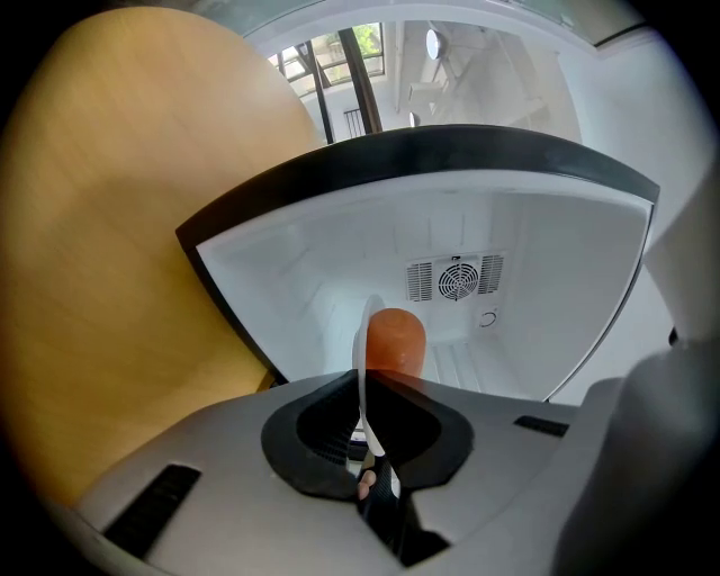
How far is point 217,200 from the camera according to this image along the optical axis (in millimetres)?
79

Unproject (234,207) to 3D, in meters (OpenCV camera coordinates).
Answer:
(-0.074, -0.046, 0.080)

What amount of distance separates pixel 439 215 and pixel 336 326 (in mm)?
276

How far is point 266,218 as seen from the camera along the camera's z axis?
0.272 ft

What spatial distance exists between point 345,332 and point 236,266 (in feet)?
0.925

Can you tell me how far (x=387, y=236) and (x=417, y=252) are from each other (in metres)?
0.063

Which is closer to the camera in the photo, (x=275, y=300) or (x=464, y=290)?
(x=275, y=300)

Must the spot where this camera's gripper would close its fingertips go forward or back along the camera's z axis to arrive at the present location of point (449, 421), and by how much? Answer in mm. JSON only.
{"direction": "back", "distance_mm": 60}

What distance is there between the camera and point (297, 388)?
7.9 centimetres

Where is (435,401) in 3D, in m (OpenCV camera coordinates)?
(0.034, 0.052, 0.064)

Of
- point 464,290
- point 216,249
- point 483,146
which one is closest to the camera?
point 483,146

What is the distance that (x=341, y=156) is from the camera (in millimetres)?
64

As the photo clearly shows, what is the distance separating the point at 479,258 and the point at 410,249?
138mm

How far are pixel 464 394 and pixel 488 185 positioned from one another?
0.100 meters

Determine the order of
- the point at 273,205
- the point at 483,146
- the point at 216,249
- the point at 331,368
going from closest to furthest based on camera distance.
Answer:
1. the point at 483,146
2. the point at 273,205
3. the point at 216,249
4. the point at 331,368

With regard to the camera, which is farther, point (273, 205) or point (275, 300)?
point (275, 300)

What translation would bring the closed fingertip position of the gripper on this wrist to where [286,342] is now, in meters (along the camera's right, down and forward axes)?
(-0.094, 0.011, 0.071)

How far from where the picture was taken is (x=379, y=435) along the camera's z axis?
0.089 meters

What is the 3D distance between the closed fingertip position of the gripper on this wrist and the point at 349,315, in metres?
0.281

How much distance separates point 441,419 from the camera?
0.052 metres

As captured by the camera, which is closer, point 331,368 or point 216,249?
point 216,249

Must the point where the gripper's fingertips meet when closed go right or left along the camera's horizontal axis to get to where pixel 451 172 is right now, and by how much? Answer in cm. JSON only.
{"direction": "right", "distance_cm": 3.2}

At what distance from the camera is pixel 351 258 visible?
31.5 centimetres

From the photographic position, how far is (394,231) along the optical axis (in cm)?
27.9

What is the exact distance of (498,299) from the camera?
32.1 centimetres

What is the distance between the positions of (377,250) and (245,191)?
0.805 feet

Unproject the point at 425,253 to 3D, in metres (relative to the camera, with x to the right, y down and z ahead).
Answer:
(0.118, -0.060, 0.293)
